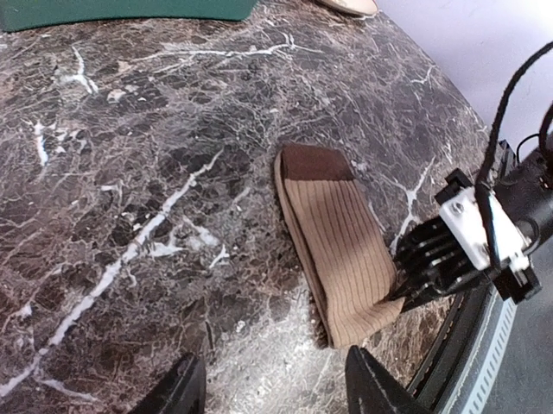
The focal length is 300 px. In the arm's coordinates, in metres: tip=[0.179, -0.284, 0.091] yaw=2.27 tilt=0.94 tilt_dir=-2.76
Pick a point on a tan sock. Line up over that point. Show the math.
Tan sock: at (340, 247)
Where the gripper would land: (221, 355)
Gap right in the picture ≈ 0.085 m
Gap up in the picture ≈ 0.076 m
Picture right, in the arm's axes = (cos(yaw), sin(yaw)) = (cos(2.27), sin(2.27)) = (-0.644, 0.765)
Picture up, in the arm's axes = (-sin(yaw), cos(yaw)) = (-0.765, -0.644)
Move = gap right · picture right + gap up · picture up = 0.085 · (-0.644, 0.765) + 0.076 · (-0.765, -0.644) = (-0.113, 0.016) m
Target = tip + move = (0.179, -0.284) + (-0.113, 0.016) = (0.066, -0.268) m
Length of the move = √((-0.113)² + 0.016²) = 0.114 m
Lined up to begin with (within 0.02 m)? 0.114 ≥ 0.02, so no
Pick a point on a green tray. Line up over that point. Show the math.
Green tray: at (58, 10)
Where the gripper would land: (221, 355)
Gap right in the picture ≈ -0.195 m
Gap up in the picture ≈ 0.259 m
Picture right, in the arm's axes = (cos(yaw), sin(yaw)) = (cos(2.27), sin(2.27)) = (-0.644, 0.765)
Picture up, in the arm's axes = (-sin(yaw), cos(yaw)) = (-0.765, -0.644)
Move = gap right · picture right + gap up · picture up = -0.195 · (-0.644, 0.765) + 0.259 · (-0.765, -0.644) = (-0.073, -0.316) m
Target = tip + move = (0.179, -0.284) + (-0.073, -0.316) = (0.106, -0.600) m
Length of the move = √((-0.073)² + (-0.316)²) = 0.324 m
Lined up to begin with (within 0.02 m)? 0.324 ≥ 0.02, so no
